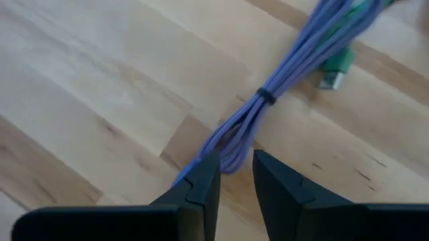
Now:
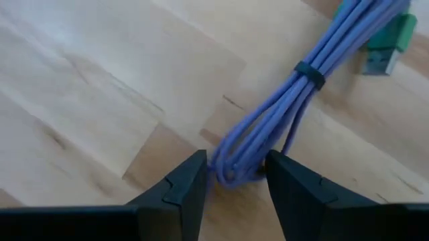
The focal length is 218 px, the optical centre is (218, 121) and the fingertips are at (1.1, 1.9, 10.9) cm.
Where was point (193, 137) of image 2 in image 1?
[213, 125]
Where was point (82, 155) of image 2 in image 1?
[129, 141]
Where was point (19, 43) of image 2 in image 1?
[82, 57]
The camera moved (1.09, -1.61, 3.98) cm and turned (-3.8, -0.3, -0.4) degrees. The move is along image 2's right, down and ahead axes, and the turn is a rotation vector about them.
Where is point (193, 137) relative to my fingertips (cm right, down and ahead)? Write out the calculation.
Same point in image 1: (213, 125)
Lens distortion: small
Corrected for the turn = (213, 125) rotated by (3.8, 0.3, 0.4) degrees = (214, 111)
Parallax in y = 111 − 137 = -26 px
Pixels from centre = 111 − 121 = -10 px
Depth = (focal length × move down − pixels from centre × move ahead) ÷ parallax = (218 × (-1.61) − (-10) × 3.98) ÷ (-26) = (-350.98 − (-39.8)) ÷ (-26) = -311.18 ÷ (-26) = 12.0 cm
Right of the camera = (x − centre x) × depth ÷ focal length = (193 − 218) × 12.0 ÷ 218 = -1.4 cm
Down from the camera = (y − centre y) × depth ÷ focal length = (137 − 121) × 12.0 ÷ 218 = 0.9 cm
From the fingertips = (right, down, depth) − fingertips = (-1.4, 0.9, 12.0) − (1.1, 1.9, 10.9) = (-2.5, -1.0, 1.1) cm
Between the fingers? maybe
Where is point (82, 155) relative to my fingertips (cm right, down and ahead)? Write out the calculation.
Same point in image 1: (129, 141)
Lens distortion: small
Corrected for the turn = (129, 141) rotated by (3.8, 0.3, 0.4) degrees = (131, 126)
Parallax in x = 131 − 82 = 49 px
Pixels from centre = 131 − 218 = -87 px
Depth = (focal length × move right − pixels from centre × move ahead) ÷ parallax = (218 × 1.09 − (-87) × 3.98) ÷ 49 = (237.62 − (-346.26)) ÷ 49 = 583.88 ÷ 49 = 11.9 cm
Right of the camera = (x − centre x) × depth ÷ focal length = (82 − 218) × 11.9 ÷ 218 = -7.4 cm
Down from the camera = (y − centre y) × depth ÷ focal length = (155 − 121) × 11.9 ÷ 218 = 1.9 cm
From the fingertips = (right, down, depth) − fingertips = (-7.4, 1.9, 11.9) − (1.1, 1.9, 10.9) = (-8.5, 0.0, 1.0) cm
Between the fingers? no
